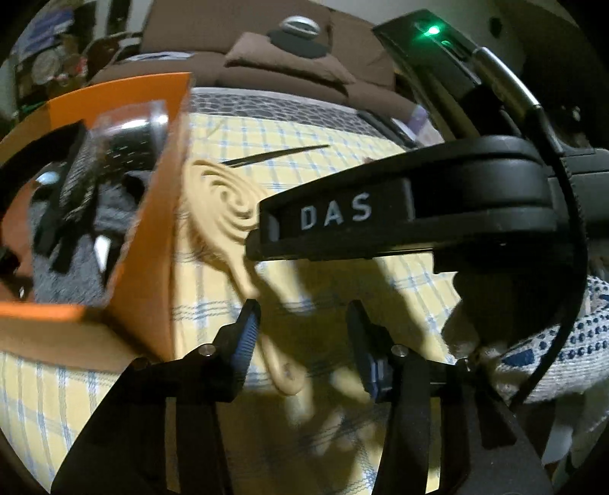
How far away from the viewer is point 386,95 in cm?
105.7

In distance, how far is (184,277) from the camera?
14.8 cm

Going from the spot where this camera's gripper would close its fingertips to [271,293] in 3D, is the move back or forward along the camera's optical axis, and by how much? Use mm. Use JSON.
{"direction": "forward", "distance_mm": 35}

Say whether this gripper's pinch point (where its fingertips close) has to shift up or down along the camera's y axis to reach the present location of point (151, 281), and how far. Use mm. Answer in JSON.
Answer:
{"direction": "up", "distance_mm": 21}

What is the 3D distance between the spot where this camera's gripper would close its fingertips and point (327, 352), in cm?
4.5

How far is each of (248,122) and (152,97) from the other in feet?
0.54

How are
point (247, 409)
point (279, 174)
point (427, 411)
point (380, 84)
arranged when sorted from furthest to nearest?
1. point (380, 84)
2. point (279, 174)
3. point (247, 409)
4. point (427, 411)

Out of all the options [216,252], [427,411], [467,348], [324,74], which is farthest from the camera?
[324,74]

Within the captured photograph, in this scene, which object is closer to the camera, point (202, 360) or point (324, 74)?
point (202, 360)

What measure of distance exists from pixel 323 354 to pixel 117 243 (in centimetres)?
15.5

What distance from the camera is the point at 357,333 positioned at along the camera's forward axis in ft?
0.30

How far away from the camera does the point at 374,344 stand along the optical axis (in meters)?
0.08

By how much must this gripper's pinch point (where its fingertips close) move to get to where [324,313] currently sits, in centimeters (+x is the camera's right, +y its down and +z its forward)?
(1.6, 1.5, 3.7)

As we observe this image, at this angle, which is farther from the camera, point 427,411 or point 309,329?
point 309,329

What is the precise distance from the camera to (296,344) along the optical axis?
5.76 inches

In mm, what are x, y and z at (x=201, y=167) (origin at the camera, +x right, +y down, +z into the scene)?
(-72, -56, 152)

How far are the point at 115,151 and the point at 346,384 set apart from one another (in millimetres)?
241

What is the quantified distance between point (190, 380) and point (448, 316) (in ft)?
0.76

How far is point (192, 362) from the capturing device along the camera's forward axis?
6.6 centimetres

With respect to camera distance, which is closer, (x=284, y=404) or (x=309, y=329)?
(x=284, y=404)

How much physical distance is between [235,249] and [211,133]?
218 millimetres

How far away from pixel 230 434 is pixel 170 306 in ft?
0.29

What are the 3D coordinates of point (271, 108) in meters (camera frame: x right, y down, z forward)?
(-0.061, -0.275, 0.412)

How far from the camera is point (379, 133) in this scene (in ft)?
1.59

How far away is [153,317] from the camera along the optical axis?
3.08 inches

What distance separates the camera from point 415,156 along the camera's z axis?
4.3 cm

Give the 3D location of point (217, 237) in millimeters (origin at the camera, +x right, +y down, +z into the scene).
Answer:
(-54, -6, 145)
